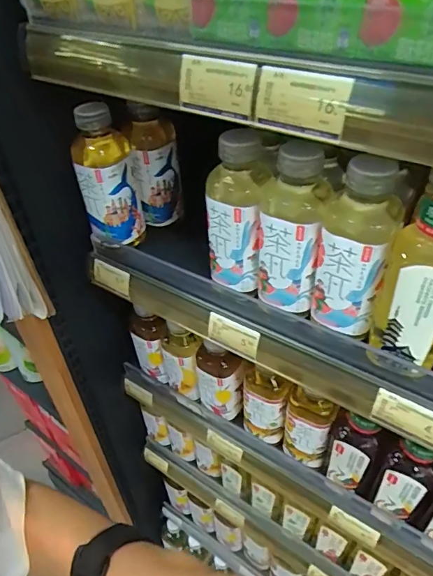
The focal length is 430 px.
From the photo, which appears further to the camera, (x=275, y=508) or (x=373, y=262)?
(x=275, y=508)

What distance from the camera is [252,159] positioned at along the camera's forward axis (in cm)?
41.6

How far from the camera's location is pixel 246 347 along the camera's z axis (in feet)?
1.62

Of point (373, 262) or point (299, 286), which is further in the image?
point (299, 286)

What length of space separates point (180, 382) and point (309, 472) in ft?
0.75

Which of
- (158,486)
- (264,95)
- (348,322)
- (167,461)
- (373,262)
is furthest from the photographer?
(158,486)

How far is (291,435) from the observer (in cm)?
58.8

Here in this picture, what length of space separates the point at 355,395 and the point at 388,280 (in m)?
0.12

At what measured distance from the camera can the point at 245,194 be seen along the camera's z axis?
1.396 feet

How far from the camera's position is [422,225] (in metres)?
0.34

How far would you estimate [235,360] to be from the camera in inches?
23.89

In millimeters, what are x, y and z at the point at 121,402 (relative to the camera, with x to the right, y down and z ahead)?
(-185, 223, 847)

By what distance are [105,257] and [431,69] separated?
447mm

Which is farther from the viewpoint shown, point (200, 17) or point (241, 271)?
point (241, 271)

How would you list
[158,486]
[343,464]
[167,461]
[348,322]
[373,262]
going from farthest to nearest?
[158,486] → [167,461] → [343,464] → [348,322] → [373,262]

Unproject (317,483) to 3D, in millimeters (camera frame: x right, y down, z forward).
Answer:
(140, 272, 605)

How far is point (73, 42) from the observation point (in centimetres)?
40.2

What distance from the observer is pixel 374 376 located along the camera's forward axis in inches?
16.72

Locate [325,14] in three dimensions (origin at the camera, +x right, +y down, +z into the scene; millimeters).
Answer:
(68, -171, 272)

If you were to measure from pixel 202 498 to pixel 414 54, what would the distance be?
0.87 metres

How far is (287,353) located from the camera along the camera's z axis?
46.7 cm

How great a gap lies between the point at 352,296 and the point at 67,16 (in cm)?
37.7

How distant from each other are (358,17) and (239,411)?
556 millimetres
